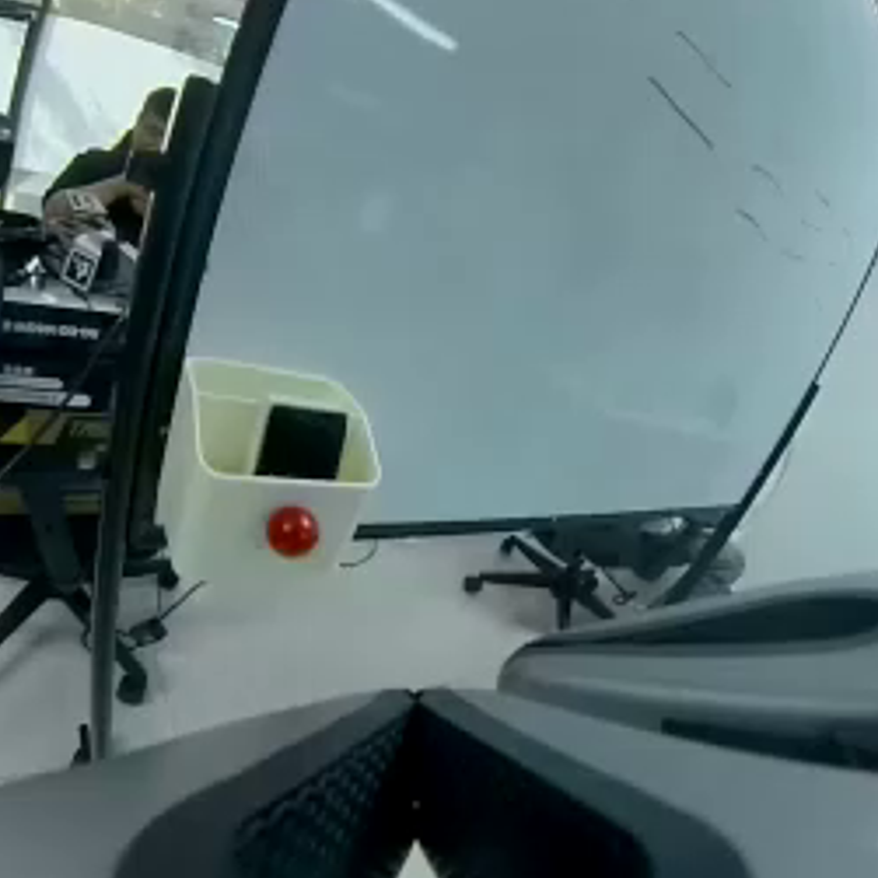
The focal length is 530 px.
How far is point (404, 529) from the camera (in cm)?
52.7
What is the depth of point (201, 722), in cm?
103.5
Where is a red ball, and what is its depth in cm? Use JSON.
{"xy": [292, 529], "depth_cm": 31.1}
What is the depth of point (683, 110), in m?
0.425
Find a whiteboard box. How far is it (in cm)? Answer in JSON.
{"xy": [215, 505], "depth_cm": 29.5}
